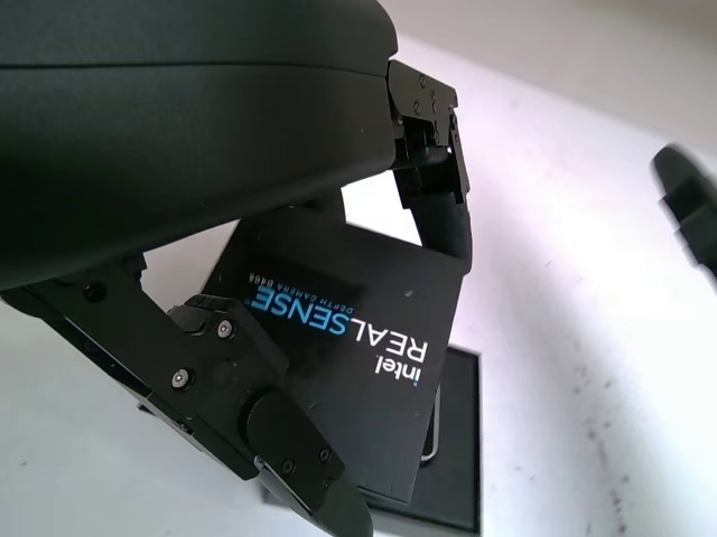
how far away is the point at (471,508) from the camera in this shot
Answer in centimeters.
18.3 centimeters
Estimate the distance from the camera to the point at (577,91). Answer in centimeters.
53.2 centimeters
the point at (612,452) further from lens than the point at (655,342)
No
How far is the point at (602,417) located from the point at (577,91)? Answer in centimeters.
41.5 centimeters
